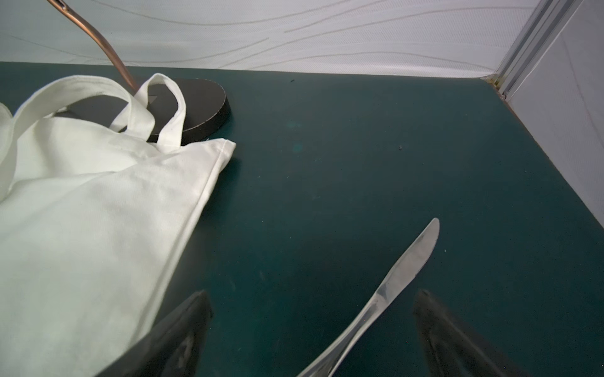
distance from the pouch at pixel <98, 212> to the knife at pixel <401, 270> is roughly 247 millimeters
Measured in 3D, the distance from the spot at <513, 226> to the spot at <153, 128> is 400 millimeters.
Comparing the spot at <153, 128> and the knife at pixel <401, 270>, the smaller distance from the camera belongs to the knife at pixel <401, 270>.
